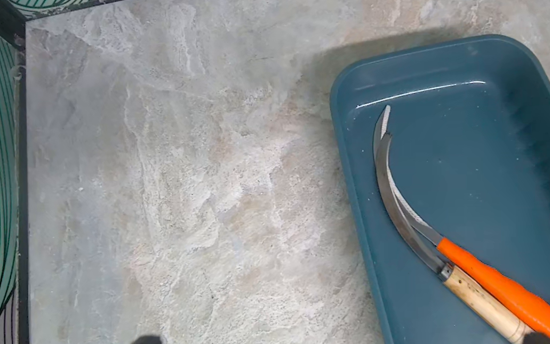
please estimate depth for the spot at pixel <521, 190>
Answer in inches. The spot at pixel <521, 190> sits about 15 in away.
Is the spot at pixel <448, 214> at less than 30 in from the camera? yes
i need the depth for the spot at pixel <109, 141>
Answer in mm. The depth is 471 mm.
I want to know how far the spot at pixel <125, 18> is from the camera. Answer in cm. Close to 51 cm.
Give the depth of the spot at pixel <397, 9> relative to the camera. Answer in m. Estimated at 0.46 m.
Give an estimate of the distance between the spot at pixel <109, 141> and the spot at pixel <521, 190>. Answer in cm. The distance is about 49 cm.
